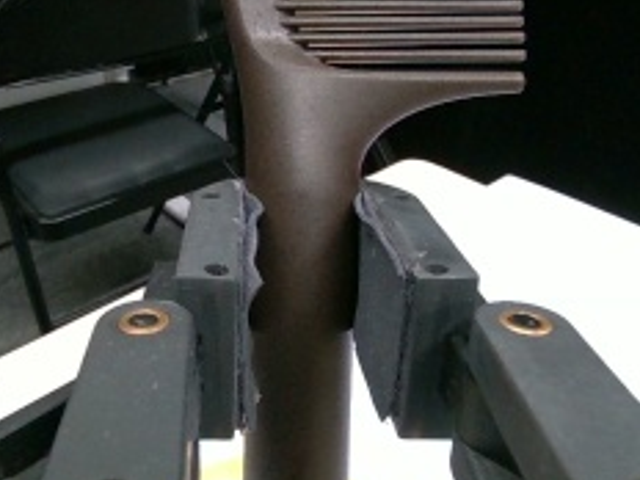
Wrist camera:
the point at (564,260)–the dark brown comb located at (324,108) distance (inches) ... 16
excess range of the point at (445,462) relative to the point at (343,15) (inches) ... 8
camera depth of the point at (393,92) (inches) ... 4
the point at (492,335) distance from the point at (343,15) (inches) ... 2
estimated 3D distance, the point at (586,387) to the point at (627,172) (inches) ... 45
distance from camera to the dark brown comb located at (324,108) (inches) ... 4
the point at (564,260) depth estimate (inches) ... 18
